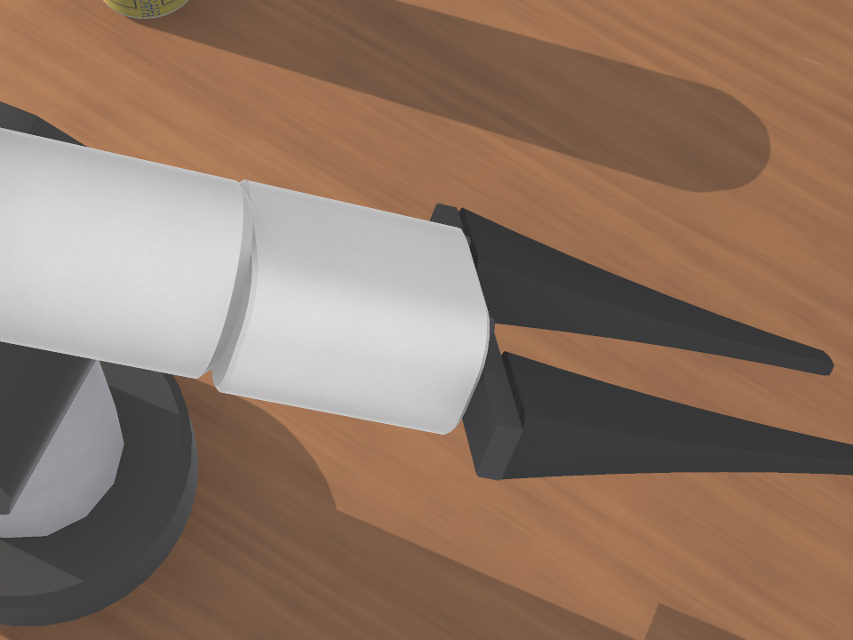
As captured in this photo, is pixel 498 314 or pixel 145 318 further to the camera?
pixel 498 314

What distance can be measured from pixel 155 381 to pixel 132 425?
22mm

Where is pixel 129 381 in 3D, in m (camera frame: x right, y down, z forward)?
(-0.129, 0.027, 0.844)

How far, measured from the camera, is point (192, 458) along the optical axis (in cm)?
83.8

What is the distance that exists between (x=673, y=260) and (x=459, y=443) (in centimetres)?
13.6

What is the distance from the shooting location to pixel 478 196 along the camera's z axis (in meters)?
0.924

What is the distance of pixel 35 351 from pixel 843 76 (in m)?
0.464

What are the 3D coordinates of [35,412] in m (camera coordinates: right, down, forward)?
(-0.135, 0.032, 0.670)

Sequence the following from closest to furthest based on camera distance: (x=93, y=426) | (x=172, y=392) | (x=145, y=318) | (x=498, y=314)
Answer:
(x=145, y=318) < (x=498, y=314) < (x=93, y=426) < (x=172, y=392)

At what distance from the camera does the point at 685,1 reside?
97.2 centimetres

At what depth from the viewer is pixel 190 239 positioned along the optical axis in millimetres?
406

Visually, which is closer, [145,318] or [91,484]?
[145,318]

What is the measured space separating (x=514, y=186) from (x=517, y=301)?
465mm

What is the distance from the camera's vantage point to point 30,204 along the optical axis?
0.396 meters

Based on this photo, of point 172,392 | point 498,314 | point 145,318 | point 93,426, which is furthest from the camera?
point 172,392

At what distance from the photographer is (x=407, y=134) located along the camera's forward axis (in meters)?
0.938

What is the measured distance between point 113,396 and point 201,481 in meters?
0.056

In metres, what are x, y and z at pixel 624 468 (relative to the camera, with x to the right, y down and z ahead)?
(0.044, 0.033, 0.428)

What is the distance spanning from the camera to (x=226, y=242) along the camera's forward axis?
16.09 inches

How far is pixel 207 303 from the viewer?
1.337 feet

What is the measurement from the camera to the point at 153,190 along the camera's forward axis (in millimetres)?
409

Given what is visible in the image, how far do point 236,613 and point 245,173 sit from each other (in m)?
0.217
